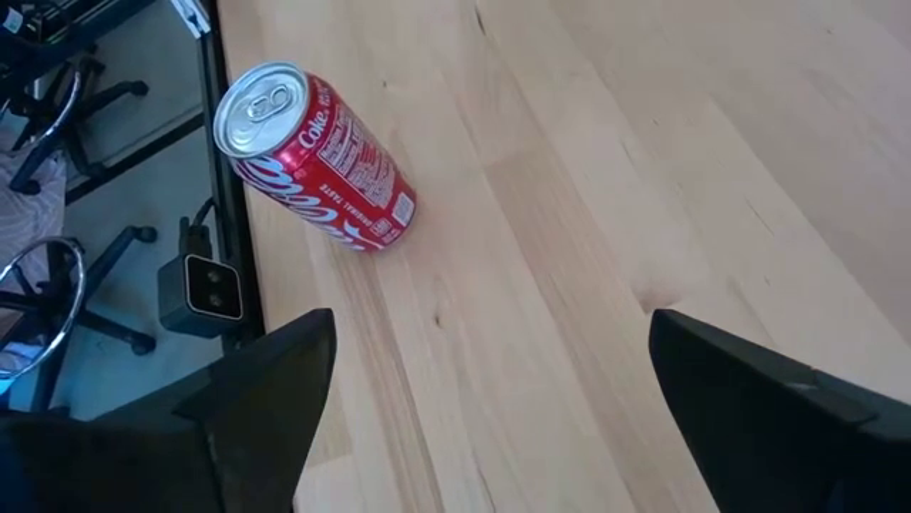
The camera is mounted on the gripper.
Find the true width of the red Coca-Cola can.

5.9 cm

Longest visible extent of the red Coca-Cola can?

12.5 cm

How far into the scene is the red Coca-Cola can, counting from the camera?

22.1 cm

